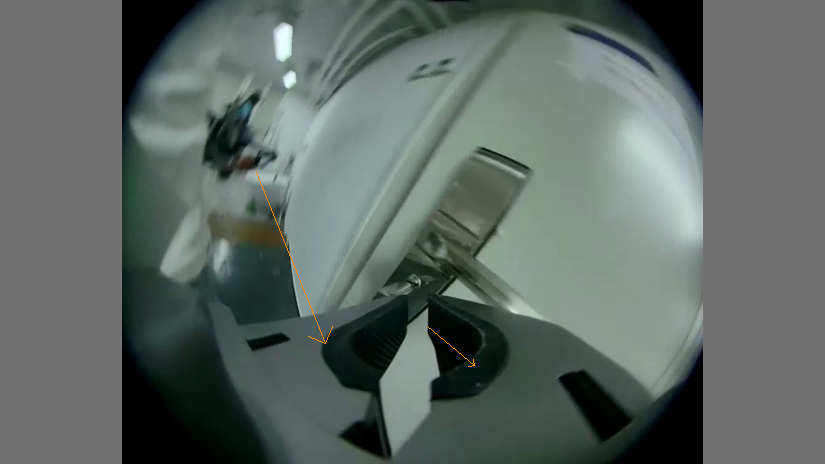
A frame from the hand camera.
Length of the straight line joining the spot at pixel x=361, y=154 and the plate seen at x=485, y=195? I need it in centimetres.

45.5 centimetres

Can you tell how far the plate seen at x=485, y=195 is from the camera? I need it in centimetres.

17.0 centimetres

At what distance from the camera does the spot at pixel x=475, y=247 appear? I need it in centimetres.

16.7 centimetres

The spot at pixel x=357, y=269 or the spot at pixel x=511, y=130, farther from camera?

the spot at pixel x=357, y=269

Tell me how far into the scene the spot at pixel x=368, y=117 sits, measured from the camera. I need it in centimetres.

51.3 centimetres

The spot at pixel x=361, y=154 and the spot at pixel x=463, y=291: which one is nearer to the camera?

the spot at pixel x=463, y=291

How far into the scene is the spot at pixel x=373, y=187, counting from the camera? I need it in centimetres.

35.2 centimetres

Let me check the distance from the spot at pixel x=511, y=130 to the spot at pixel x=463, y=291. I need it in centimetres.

25.9 centimetres

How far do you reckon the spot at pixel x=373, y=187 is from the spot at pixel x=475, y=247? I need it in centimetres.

29.8 centimetres

